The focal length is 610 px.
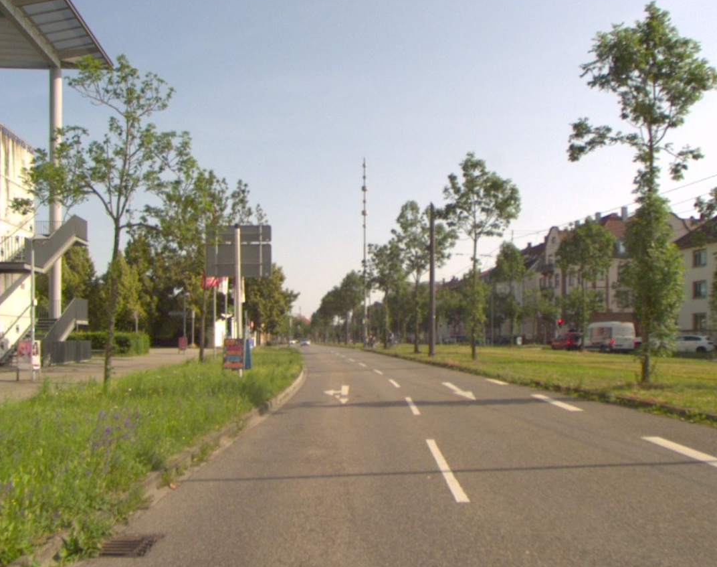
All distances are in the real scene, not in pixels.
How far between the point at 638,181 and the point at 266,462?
10.5 m

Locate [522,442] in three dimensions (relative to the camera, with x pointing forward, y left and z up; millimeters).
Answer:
(8773, -2366, -2333)

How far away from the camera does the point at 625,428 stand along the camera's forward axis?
9851 millimetres

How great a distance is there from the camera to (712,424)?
956 cm

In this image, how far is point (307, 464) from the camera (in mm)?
7635

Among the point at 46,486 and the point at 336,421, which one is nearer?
the point at 46,486

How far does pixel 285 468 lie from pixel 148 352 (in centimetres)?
3660

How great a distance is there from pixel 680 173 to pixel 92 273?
67.1m

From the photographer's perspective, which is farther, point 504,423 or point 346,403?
point 346,403

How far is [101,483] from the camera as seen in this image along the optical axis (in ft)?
15.7

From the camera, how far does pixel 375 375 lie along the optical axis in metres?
22.2

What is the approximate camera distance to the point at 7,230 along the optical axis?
87.2 ft

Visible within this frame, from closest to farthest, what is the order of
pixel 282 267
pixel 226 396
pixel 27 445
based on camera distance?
pixel 27 445 < pixel 226 396 < pixel 282 267

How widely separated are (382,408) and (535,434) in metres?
4.22

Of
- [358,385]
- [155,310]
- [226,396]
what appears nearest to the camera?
[226,396]

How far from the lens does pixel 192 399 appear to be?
440 inches

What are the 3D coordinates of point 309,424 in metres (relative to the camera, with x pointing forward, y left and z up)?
(11.11, 0.94, -2.64)

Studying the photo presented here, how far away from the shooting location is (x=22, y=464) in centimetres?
620

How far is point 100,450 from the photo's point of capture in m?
5.81

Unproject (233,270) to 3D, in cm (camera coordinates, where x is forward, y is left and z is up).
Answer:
(1858, 388, 36)

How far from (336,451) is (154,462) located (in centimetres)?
288

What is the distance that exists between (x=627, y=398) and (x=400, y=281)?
38063 mm

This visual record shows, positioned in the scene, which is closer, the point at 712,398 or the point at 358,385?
the point at 712,398
